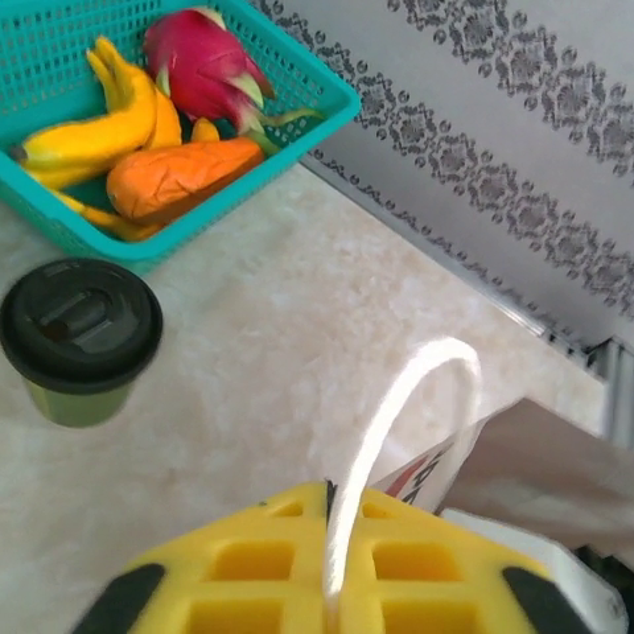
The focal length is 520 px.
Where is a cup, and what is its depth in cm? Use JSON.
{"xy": [78, 320], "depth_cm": 29.1}
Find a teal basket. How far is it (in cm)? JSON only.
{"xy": [1, 69], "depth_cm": 45.1}
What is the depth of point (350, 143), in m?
0.674
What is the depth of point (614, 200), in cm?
57.4
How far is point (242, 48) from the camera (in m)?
0.535
